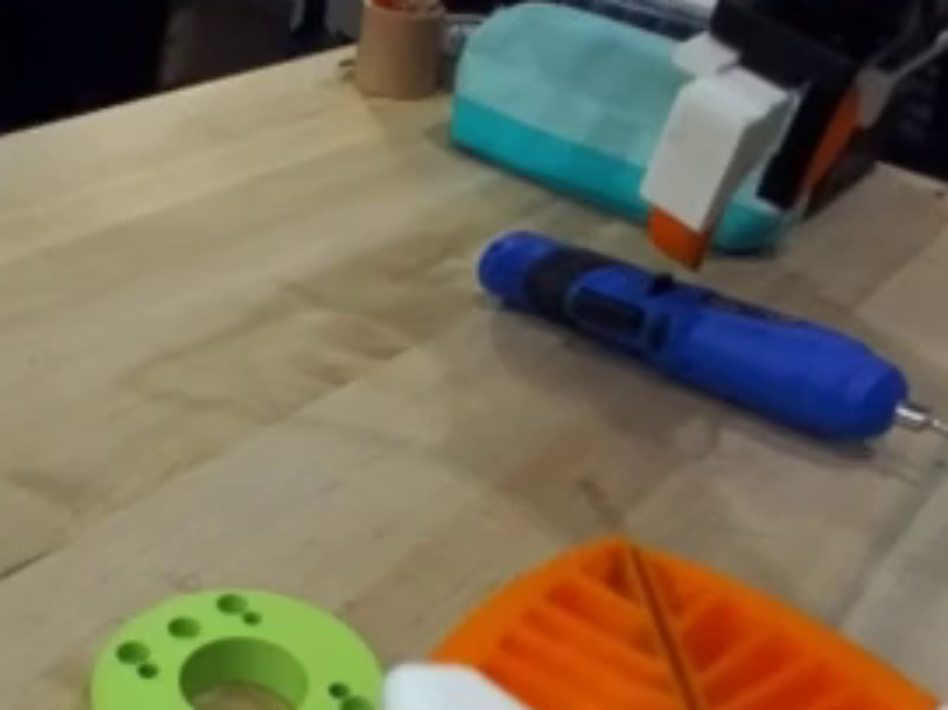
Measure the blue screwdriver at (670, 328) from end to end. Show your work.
Physical span ≈ 19.6 cm
Edges: (480, 259), (901, 412)
Span in pixels = sqrt((901 - 480)^2 + (412 - 259)^2) = 448 px
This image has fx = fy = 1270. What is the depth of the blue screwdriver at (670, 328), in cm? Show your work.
Depth = focal length * physical span / span in pixels = 1270 * 19.6 / 448 = 55.6 cm
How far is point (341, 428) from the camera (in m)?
0.508
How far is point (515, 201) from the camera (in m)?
0.711
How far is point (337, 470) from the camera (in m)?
0.484
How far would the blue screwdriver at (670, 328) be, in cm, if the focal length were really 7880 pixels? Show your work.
Depth = focal length * physical span / span in pixels = 7880 * 19.6 / 448 = 344.8 cm
